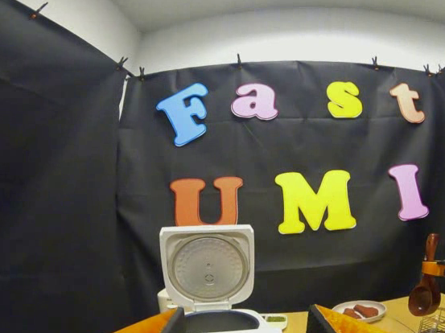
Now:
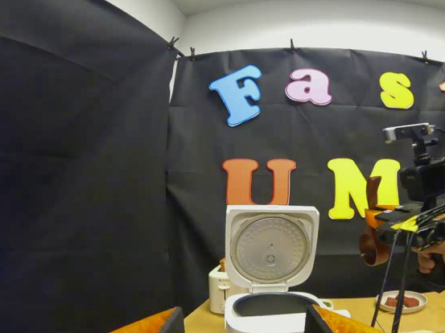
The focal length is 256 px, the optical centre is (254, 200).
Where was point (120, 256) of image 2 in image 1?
[75, 278]
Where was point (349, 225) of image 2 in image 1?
[299, 239]
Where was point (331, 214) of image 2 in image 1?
[281, 229]
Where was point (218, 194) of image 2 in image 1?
[167, 215]
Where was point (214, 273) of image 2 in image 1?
[162, 293]
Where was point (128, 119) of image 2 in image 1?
[77, 143]
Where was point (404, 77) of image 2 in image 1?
[352, 85]
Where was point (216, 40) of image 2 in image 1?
[167, 58]
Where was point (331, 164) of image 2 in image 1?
[279, 179]
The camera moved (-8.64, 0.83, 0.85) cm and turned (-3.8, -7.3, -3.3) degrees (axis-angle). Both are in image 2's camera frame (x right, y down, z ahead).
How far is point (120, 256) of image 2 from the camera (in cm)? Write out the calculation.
Match in image 1: (75, 278)
Lens distortion: too large to triangulate
Depth by eye ≈ 84.2 cm
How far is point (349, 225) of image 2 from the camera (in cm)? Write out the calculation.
Match in image 1: (299, 239)
Lens distortion: too large to triangulate
Depth by eye ≈ 105.8 cm
